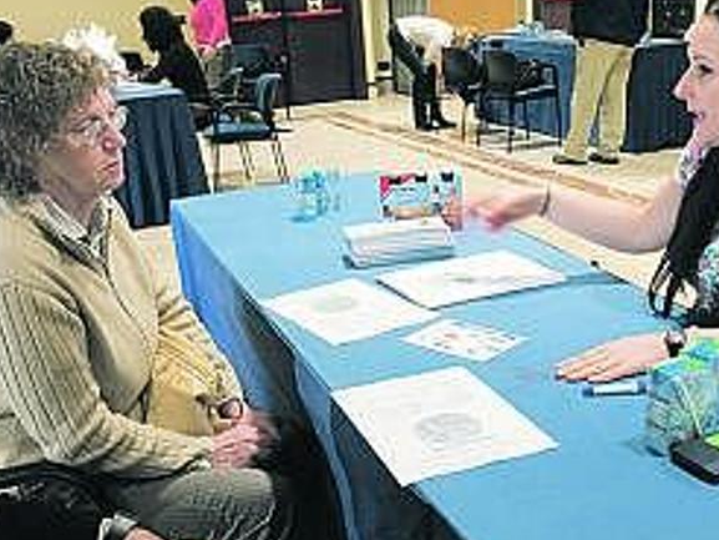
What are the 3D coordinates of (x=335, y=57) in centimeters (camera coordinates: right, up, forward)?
(-27, 242, 1081)

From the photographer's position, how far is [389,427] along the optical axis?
1357 mm

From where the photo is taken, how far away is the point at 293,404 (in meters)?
2.01

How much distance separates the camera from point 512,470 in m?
1.22

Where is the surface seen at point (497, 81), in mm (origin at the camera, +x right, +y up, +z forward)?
(1063, 1445, 7194)

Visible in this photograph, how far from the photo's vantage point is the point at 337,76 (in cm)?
1087

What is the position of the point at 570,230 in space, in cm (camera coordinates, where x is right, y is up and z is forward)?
(49, 9, 217)

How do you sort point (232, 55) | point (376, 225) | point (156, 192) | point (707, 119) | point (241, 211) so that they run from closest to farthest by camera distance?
point (707, 119) < point (376, 225) < point (241, 211) < point (156, 192) < point (232, 55)

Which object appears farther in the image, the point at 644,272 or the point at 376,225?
the point at 644,272

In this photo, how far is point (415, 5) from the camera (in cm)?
1117

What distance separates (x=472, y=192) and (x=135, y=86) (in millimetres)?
4236

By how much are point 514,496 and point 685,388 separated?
27 cm

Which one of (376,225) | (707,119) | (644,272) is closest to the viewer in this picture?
(707,119)

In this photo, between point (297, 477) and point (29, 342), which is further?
point (297, 477)

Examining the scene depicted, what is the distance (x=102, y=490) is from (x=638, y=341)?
943mm

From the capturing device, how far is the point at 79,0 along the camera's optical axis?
32.1 feet

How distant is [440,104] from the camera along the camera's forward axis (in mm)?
9076

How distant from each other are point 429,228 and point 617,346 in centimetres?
79

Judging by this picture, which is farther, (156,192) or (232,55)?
(232,55)

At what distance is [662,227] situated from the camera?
6.77 feet

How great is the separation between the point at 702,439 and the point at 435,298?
0.74 m

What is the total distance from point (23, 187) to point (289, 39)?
919 centimetres

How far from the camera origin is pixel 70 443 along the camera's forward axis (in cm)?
158
